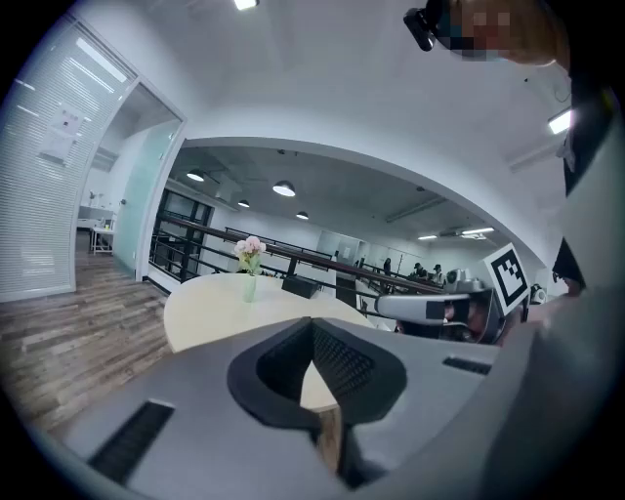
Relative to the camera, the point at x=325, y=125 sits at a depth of 5 ft.
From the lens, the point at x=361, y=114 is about 4 ft away.
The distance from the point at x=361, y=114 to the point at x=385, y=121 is 1 ft.
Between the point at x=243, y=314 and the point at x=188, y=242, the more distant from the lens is the point at x=188, y=242.
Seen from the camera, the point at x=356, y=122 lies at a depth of 4 ft.
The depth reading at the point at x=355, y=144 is 4 ft.
